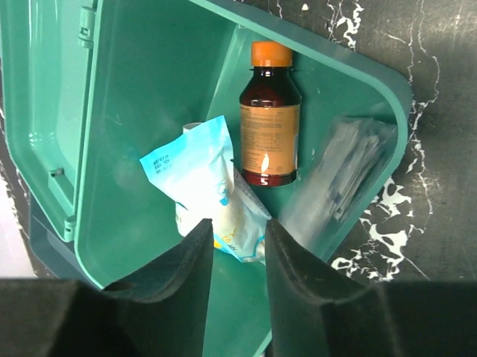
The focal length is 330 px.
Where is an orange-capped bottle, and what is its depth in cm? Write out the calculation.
Position in the image: (271, 96)
Endpoints: (240, 113), (299, 113)
Apparent size = 299 - 240 = 59 px
Physical size ≈ 4.1 cm
Distance from the camera = focal length * physical size / apparent size = 330 * 4.1 / 59 = 22.9 cm
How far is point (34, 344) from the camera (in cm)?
2.9
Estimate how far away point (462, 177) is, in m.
0.214
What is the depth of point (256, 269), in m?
0.306
